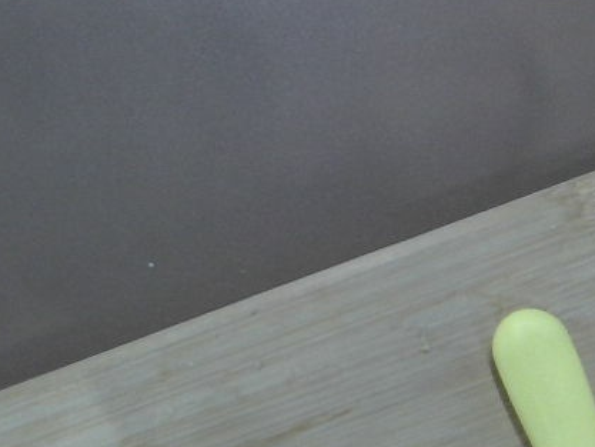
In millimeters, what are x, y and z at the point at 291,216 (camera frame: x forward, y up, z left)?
(214, 2, 2)

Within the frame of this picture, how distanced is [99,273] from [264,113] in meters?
0.07

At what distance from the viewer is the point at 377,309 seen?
19.7 centimetres

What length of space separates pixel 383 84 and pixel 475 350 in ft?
0.29

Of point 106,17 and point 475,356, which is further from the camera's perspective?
point 106,17

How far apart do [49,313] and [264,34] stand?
116mm

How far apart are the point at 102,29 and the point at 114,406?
12.2 centimetres

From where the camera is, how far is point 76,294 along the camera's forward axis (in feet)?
0.70

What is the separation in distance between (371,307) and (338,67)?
7.9cm

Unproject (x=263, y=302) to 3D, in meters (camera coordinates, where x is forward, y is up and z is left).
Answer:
(0.198, -0.023, 0.010)

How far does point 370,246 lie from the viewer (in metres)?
0.21

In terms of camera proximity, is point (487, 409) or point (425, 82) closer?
point (487, 409)

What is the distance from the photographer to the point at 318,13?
0.714 feet

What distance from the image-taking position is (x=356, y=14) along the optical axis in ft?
0.71

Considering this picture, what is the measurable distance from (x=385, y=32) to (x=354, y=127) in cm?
3.4

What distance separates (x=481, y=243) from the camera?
19.8 centimetres

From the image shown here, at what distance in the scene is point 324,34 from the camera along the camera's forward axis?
8.56 inches

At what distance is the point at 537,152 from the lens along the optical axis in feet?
0.71

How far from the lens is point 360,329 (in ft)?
0.65

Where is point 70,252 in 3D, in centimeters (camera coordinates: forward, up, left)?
(21.4, -0.9, 7.4)
